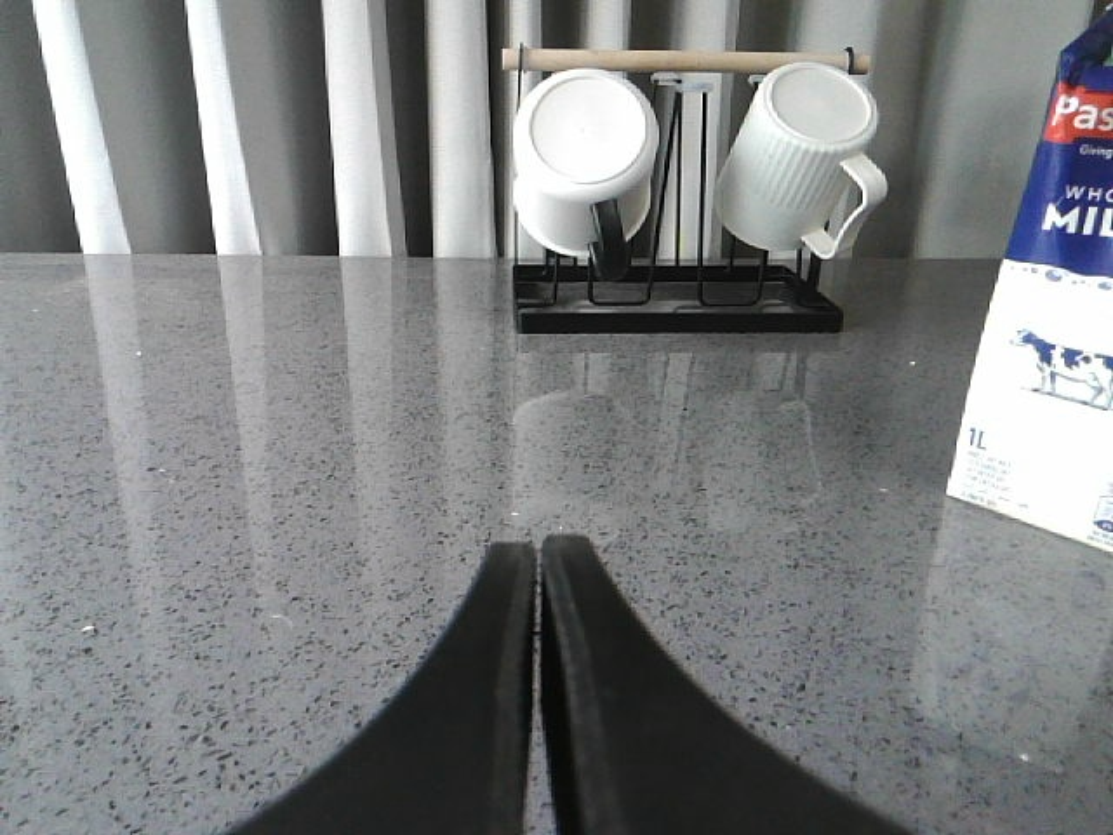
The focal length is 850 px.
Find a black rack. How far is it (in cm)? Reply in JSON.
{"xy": [733, 294], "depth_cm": 64.9}
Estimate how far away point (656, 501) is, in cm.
36.8
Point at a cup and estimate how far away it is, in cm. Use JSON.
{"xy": [793, 160], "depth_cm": 51.9}
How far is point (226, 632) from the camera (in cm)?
28.6
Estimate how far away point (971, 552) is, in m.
0.34
